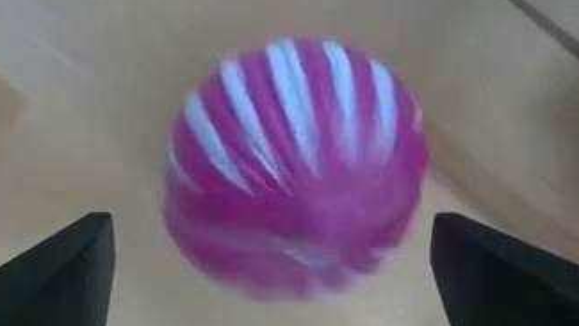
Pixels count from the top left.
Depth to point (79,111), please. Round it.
Approx. 15 cm.
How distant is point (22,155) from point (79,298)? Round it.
Approx. 8 cm.
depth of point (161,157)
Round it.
Approx. 16 cm.
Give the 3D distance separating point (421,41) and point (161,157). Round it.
Approx. 8 cm.
